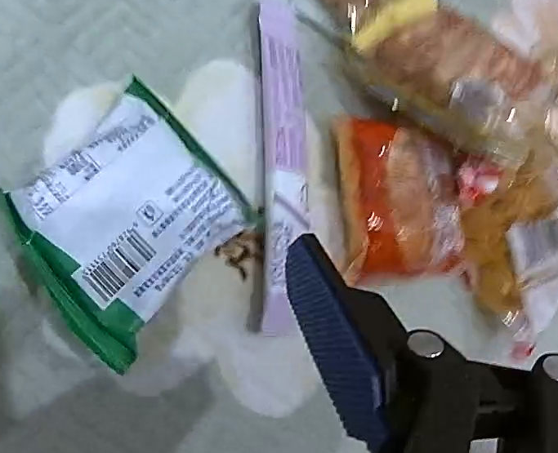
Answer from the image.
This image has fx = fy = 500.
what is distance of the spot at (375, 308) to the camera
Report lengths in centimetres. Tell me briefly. 9.8 cm from the camera.
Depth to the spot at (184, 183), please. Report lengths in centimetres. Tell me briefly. It's roughly 16.3 cm from the lens.
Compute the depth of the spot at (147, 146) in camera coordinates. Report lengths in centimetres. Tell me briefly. Close to 16.0 cm.
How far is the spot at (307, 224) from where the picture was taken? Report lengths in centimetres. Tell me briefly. It's about 20.6 cm away.
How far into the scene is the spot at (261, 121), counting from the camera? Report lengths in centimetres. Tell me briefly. 20.1 cm.
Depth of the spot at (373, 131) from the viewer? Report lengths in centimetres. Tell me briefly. It's 20.5 cm away.
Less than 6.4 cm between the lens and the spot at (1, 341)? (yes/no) no
